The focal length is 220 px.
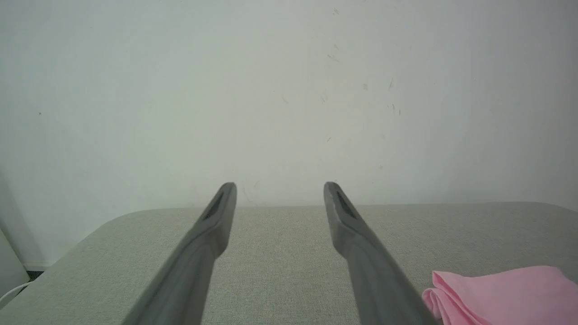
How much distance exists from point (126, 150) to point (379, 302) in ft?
2.211

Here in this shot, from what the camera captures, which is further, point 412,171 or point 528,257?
point 412,171

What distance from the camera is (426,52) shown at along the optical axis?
50.5cm

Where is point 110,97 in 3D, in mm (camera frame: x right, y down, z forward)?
(-417, -140, 515)

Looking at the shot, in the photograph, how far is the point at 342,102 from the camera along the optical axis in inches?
21.20

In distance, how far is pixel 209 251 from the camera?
2.89 inches

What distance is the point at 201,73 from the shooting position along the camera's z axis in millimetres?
504

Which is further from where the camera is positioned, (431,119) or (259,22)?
(431,119)

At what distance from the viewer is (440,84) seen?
533mm

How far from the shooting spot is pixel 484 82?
536 mm

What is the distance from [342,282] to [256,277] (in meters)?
0.111

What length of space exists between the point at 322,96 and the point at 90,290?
21.02 inches

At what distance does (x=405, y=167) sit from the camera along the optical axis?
61.0cm

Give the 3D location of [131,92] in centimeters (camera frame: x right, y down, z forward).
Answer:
(-36.4, -15.1, 51.4)

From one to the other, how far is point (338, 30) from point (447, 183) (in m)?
0.521

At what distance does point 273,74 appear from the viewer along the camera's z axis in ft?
1.672

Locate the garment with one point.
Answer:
(501, 293)
